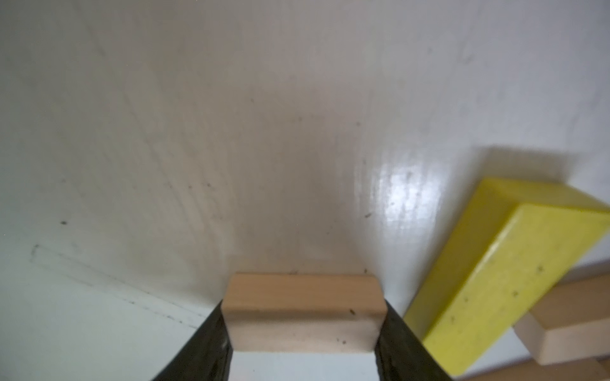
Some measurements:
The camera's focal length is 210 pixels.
Please compute the straight-line distance between the gripped beige plank at [304, 307] and the spot at pixel [308, 291]. Reply in plain English. Answer: Best guess: 6mm.
Of the spot at pixel [228, 180] and the spot at pixel [100, 274], which sits deeper in the scene? Reply in plain English. Answer: I think the spot at pixel [100, 274].
Could you work out the distance between the spot at pixel [100, 274] and the spot at pixel [378, 190]? Reply in plain English. Answer: They're about 113mm apart.
Checking: how far is the spot at pixel [372, 269] from the spot at pixel [133, 147]? Reply in plain English. Answer: My estimate is 89mm.
In this picture, how far from the camera is the gripped beige plank at [304, 307]? Reply in plain English. Answer: Looks like 75mm.
Work out how far the spot at pixel [369, 256] is from the spot at pixel [228, 180]. Reply in plain English. Answer: Roughly 57mm in a straight line.
